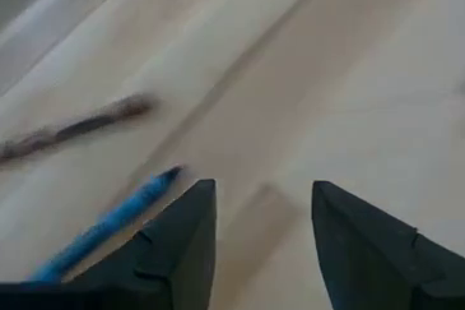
[request] How much more forward travel do the fingers need to be level with the blue crayon? Use a full sentence.
[reply] Along the tool axis, the blue crayon sits beyond the tool tip by 6.8 centimeters.
[request] How far does the blue crayon sit to either side of the jaws? Use a full sentence.
[reply] The TCP must translate sideways to align with the blue crayon, by 4.4 centimeters left.
